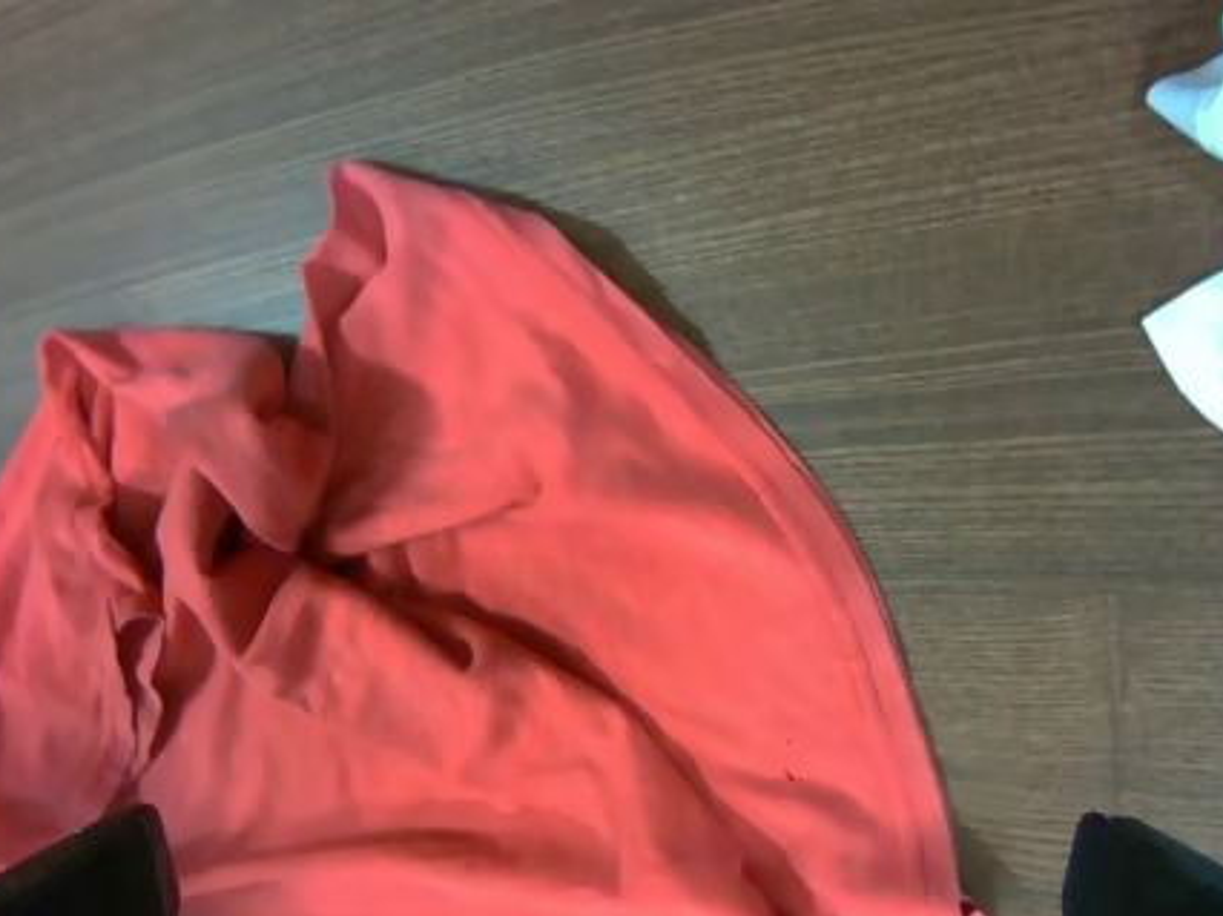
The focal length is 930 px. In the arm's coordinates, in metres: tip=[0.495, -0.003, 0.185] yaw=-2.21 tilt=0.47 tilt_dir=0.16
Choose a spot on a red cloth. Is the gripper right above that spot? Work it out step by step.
Red cloth: at (403, 592)
Where the gripper would land: (866, 567)
Offset right in the picture: about -0.165 m
Offset up in the picture: about -0.021 m
Picture right, in the arm's axes = (cos(yaw), sin(yaw)) = (cos(-2.21), sin(-2.21)) = (-0.597, -0.803)
Picture up, in the arm's axes = (-sin(yaw), cos(yaw)) = (0.803, -0.597)
Move = offset right * picture right + offset up * picture up = -0.165 * (-0.597, -0.803) + (-0.021) * (0.803, -0.597) = (0.082, 0.145) m
New position = tip + move = (0.495, -0.003) + (0.082, 0.145) = (0.577, 0.142) m
Length of the move = sqrt(0.082^2 + 0.145^2) = 0.167 m
Lined up (within 0.02 m)? 0.167 >= 0.02, so no
